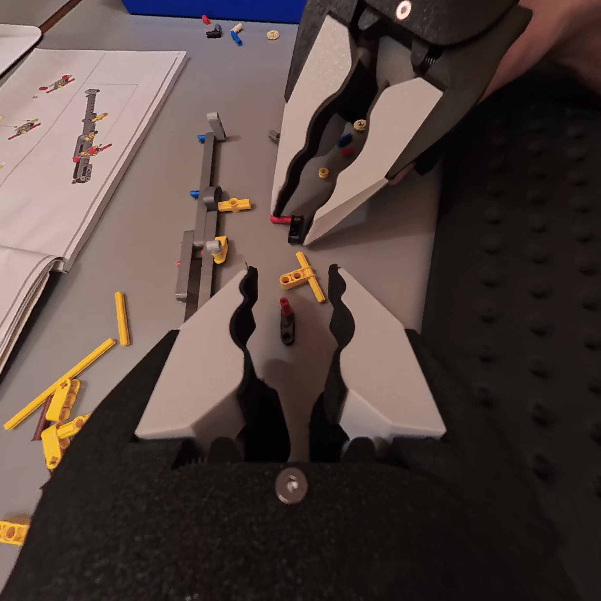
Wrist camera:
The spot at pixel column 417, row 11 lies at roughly 11.3 cm from the camera.
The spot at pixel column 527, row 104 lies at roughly 19.8 cm from the camera.
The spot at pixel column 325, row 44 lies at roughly 13.3 cm from the camera.
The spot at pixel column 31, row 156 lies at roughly 23.6 cm from the camera.
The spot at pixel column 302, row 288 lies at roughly 17.5 cm from the camera.
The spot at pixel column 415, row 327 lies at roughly 16.1 cm from the camera.
